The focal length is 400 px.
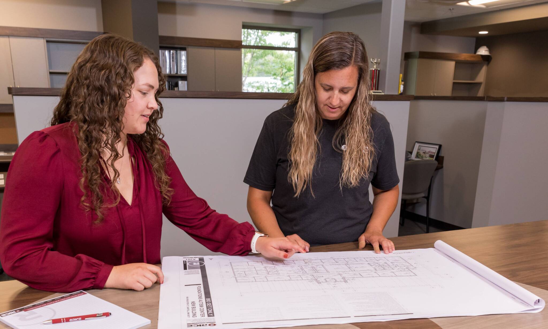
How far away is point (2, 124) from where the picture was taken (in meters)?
5.37

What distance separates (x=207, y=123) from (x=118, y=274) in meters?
1.60

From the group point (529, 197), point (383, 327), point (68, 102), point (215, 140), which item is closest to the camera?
point (383, 327)

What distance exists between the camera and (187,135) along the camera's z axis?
2449mm

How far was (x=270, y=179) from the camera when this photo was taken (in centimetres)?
150

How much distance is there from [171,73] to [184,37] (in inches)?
24.4

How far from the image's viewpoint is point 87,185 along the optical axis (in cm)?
103

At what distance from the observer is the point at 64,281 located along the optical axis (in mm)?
932

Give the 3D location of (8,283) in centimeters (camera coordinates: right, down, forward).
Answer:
(-66, 30, 100)

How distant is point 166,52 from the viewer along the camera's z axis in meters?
6.45

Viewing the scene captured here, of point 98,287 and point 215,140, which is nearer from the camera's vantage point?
point 98,287

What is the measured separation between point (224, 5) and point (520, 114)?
5.40 metres

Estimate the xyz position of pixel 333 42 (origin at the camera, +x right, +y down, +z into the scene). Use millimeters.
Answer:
(196, -400, 1319)

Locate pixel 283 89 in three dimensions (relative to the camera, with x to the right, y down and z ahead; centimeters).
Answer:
(20, -160, 852)

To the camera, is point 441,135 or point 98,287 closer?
point 98,287

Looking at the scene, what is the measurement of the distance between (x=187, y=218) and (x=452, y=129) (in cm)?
351

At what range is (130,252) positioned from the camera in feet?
3.81

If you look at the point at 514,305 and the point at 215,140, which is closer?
the point at 514,305

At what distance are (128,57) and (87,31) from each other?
18.3 feet

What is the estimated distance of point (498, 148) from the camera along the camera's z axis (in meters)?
3.39

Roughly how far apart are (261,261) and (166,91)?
156 cm

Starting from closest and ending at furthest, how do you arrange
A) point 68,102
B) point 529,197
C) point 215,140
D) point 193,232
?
point 68,102
point 193,232
point 215,140
point 529,197

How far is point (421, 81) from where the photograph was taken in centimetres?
786
